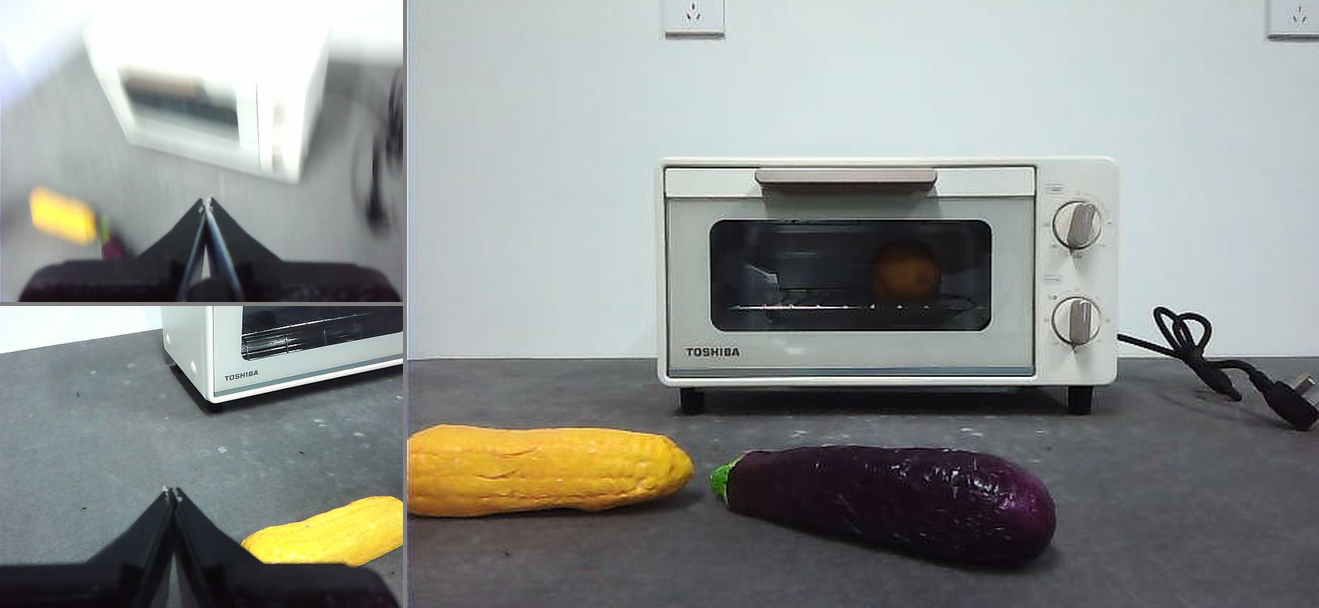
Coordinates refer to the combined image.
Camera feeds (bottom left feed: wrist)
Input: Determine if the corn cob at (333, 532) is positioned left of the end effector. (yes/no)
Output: no
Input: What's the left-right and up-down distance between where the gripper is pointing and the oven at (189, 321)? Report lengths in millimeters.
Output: right 19 / up 55
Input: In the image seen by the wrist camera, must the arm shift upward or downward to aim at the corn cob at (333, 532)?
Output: down
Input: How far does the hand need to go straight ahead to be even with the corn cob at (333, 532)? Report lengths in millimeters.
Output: 63
